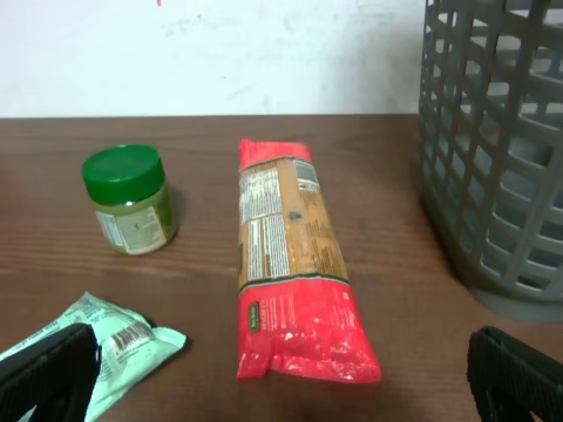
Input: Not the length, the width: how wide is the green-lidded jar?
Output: 6.0 centimeters
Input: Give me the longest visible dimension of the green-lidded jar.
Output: 10.1 centimeters
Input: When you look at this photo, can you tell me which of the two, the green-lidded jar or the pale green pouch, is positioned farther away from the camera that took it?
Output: the green-lidded jar
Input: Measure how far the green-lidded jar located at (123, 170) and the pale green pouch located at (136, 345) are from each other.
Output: 14.8 centimeters
